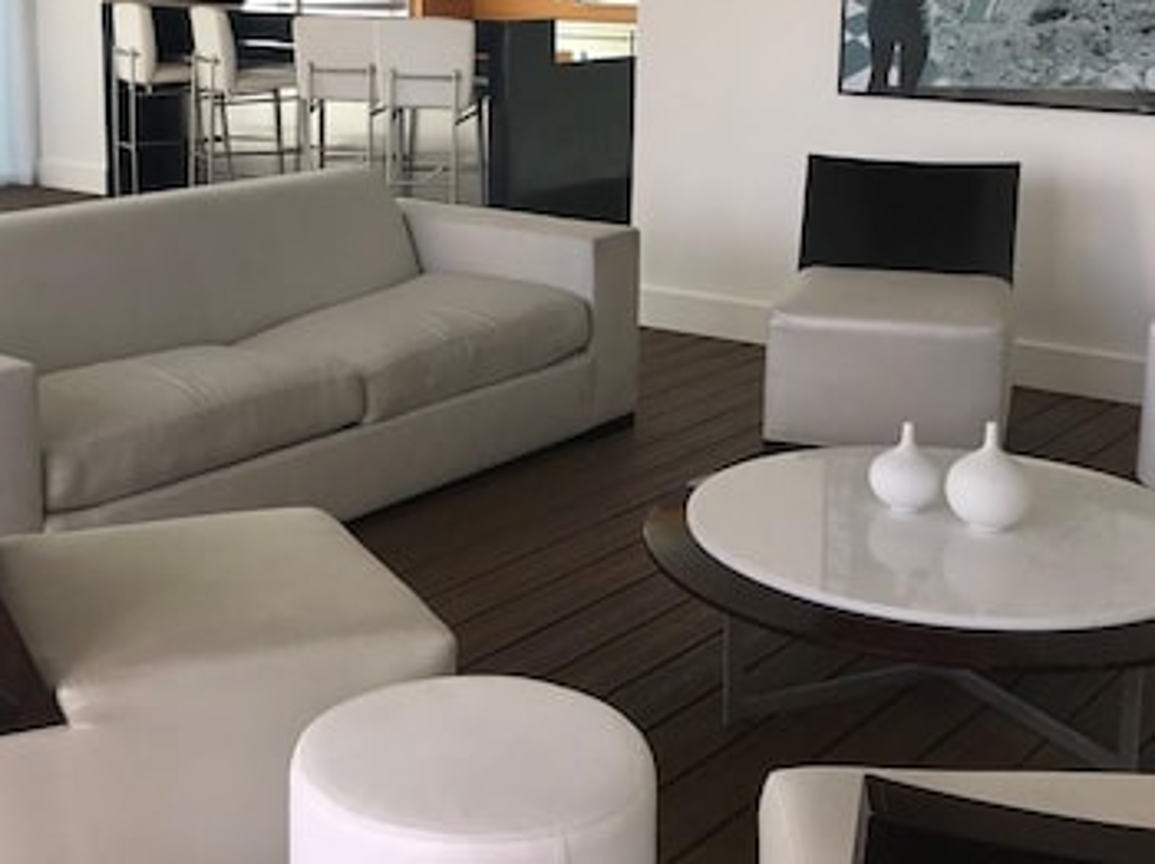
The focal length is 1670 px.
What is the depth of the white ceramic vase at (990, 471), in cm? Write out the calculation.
Endpoints: (990, 421), (1002, 531)
Real span ≈ 18.4 cm
Span in pixels = √((1002 - 990)² + (531 - 421)²) = 111 px
Depth = focal length × real span / span in pixels = 1670 × 18.4 / 111 = 276.8 cm
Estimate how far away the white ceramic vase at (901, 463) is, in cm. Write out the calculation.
Endpoints: (899, 431), (940, 500)
Real span ≈ 13.7 cm
Span in pixels = √((940 - 899)² + (500 - 431)²) = 80 px
Depth = focal length × real span / span in pixels = 1670 × 13.7 / 80 = 286.0 cm
